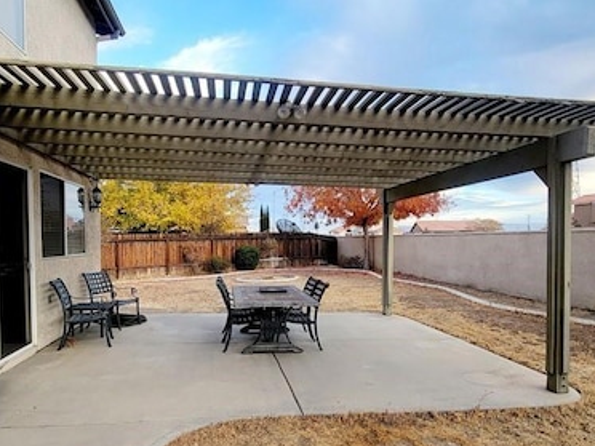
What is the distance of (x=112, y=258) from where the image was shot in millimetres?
15231

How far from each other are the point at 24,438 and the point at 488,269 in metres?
13.0

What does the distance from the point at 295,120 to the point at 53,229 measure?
4451 millimetres

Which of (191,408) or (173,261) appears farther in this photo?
(173,261)

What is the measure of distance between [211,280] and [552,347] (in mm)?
12326

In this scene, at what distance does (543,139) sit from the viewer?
15.8 ft

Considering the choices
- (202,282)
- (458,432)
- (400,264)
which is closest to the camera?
(458,432)

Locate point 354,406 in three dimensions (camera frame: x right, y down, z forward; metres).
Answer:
(0.55, 1.81, 3.95)

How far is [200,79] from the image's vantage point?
11.5 feet

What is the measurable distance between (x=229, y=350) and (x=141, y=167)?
3653mm

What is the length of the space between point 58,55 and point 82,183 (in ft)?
8.16

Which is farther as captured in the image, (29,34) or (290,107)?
(29,34)

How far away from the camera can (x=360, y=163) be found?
6.91 metres

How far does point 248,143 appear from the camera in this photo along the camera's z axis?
5645mm

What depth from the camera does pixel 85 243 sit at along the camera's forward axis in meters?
7.72

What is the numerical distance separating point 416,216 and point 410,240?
3976 mm

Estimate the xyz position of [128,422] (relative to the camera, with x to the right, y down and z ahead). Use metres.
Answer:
(-1.48, 1.75, 3.41)

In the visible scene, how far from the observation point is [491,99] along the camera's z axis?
3966mm

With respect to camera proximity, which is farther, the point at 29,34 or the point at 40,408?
the point at 29,34

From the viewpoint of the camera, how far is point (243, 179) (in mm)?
8499

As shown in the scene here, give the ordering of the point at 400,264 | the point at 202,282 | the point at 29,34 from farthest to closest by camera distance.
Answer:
the point at 400,264, the point at 202,282, the point at 29,34

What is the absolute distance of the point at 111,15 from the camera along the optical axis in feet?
25.8

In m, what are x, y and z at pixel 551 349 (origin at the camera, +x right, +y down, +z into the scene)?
(2.80, 1.42, 4.61)
